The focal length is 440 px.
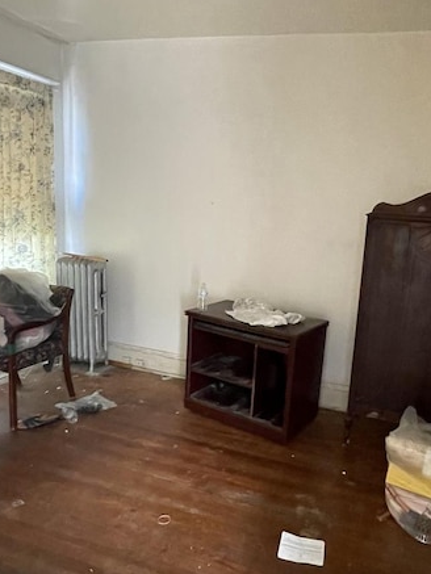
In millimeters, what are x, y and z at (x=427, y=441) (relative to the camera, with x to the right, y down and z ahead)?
(1045, 758, 1992)

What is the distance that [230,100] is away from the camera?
327 centimetres

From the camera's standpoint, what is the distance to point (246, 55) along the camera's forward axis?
10.4 feet

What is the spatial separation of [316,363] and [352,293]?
556mm

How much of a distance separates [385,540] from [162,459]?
1266 mm

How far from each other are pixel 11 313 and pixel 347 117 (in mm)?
2497

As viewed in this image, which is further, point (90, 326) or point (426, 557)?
point (90, 326)

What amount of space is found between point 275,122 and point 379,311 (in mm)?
1544

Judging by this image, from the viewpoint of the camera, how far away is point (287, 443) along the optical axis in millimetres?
2693

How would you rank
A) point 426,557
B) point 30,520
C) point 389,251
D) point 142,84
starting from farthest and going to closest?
1. point 142,84
2. point 389,251
3. point 30,520
4. point 426,557

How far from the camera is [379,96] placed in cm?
278

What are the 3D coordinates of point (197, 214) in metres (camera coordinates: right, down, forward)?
(-0.10, -0.56, 3.53)

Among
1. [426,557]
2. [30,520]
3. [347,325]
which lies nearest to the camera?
[426,557]

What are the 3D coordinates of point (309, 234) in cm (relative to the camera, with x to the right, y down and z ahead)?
(70, -38, 311)

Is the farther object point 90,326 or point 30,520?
point 90,326

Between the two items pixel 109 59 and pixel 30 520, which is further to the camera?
pixel 109 59

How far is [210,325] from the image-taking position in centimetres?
292

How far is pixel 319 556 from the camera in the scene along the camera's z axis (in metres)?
1.82

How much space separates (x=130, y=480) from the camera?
238cm

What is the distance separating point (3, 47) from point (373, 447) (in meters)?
3.73

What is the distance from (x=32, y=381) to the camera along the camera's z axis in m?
3.64

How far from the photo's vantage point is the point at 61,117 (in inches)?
155

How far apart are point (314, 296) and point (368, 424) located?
0.98 metres
